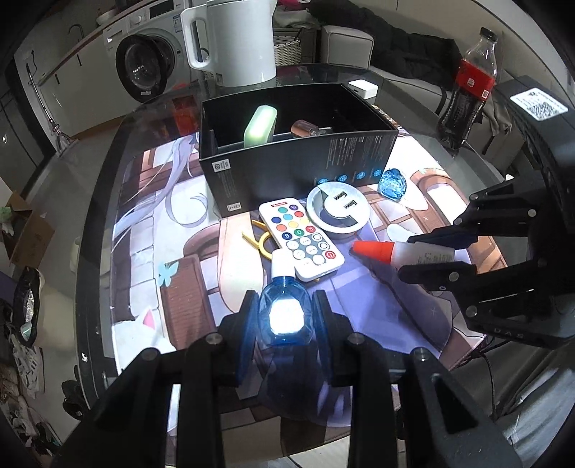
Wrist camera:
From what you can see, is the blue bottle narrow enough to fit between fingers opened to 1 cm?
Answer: No
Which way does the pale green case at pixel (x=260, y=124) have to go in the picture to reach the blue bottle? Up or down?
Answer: Down
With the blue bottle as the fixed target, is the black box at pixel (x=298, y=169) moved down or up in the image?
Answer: Down
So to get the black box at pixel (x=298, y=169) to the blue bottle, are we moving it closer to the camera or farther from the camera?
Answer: Closer
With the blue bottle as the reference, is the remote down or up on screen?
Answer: Up
